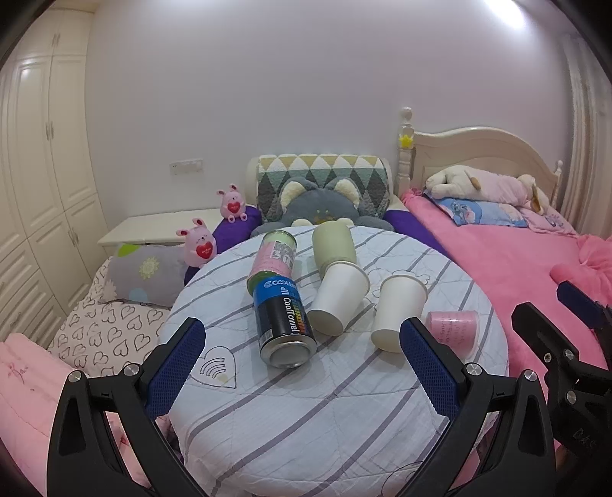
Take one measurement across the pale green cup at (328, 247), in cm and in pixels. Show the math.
Actual size ≈ 7.1 cm
Edge pixels: (313, 253), (352, 240)
Size in the image = √((352 - 313)² + (253 - 240)²) = 41 px
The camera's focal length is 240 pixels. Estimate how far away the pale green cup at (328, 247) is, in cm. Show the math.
Depth = focal length × actual size / size in the image = 240 × 7.1 / 41 = 41.6 cm
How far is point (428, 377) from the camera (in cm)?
7.4
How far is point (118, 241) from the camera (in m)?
1.119
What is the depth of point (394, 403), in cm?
20.3
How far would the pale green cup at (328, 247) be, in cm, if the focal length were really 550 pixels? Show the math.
Depth = focal length × actual size / size in the image = 550 × 7.1 / 41 = 95.2 cm
